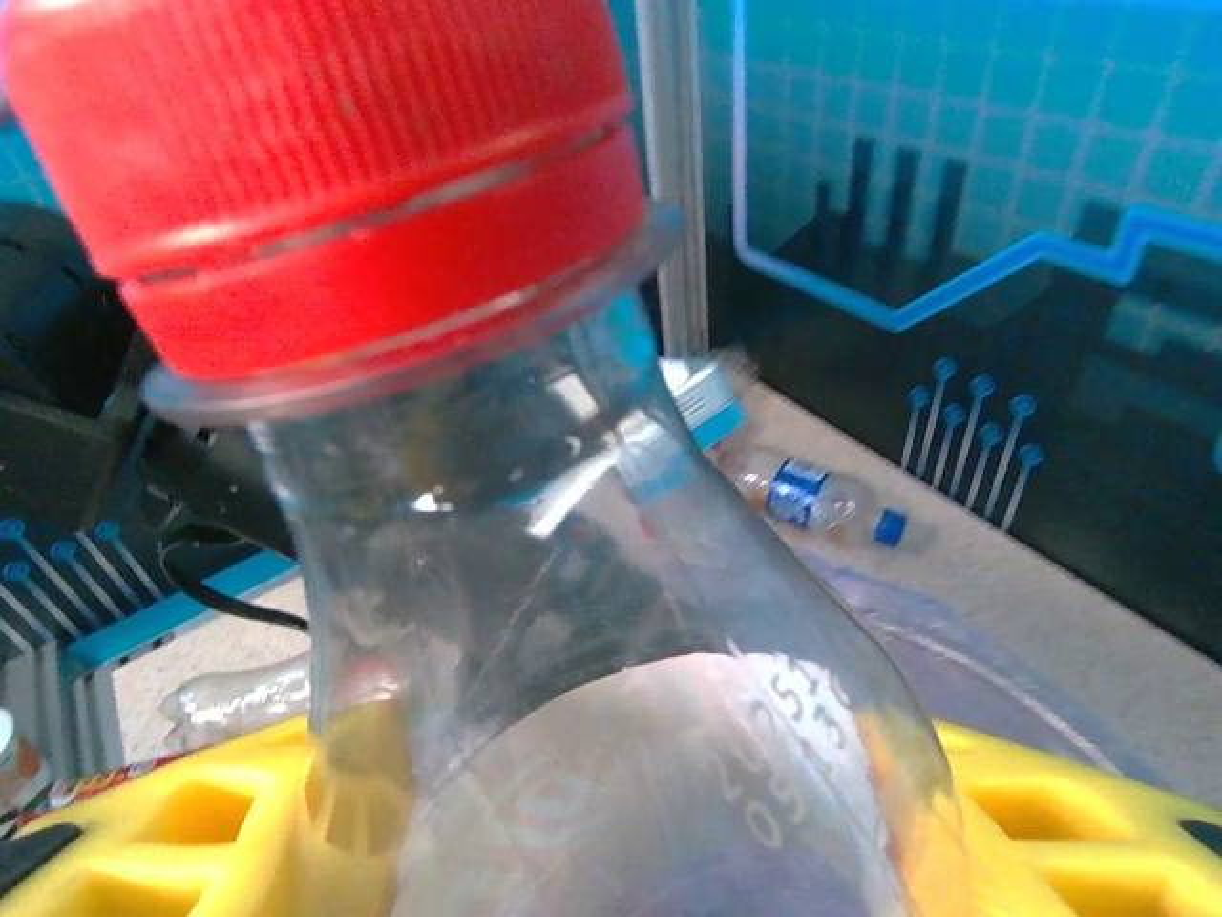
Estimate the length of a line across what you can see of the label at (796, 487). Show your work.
True span ≈ 5.2 cm
Opposite edges: (784, 520), (805, 464)
Apparent span = sqrt((805 - 784)^2 + (520 - 464)^2) = 60 px
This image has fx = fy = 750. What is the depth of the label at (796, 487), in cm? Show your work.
Distance from the camera = focal length * true span / apparent span = 750 * 5.2 / 60 = 65.0 cm
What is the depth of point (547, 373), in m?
0.063
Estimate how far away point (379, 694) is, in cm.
6.6
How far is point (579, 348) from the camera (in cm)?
6.4
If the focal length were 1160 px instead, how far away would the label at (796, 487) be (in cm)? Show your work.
Distance from the camera = focal length * true span / apparent span = 1160 * 5.2 / 60 = 100.5 cm
